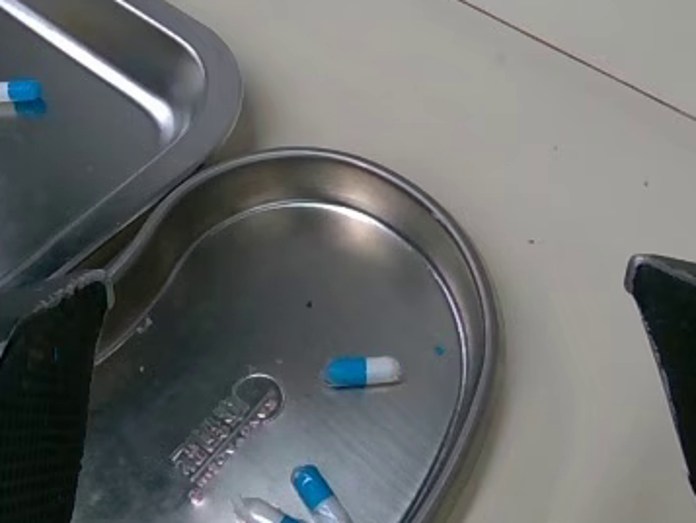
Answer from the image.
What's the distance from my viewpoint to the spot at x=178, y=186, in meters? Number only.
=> 0.225
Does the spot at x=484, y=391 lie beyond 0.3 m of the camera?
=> no
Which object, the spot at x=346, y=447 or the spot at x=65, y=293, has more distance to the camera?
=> spot at x=346, y=447
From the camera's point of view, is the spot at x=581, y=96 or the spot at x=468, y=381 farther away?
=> spot at x=581, y=96
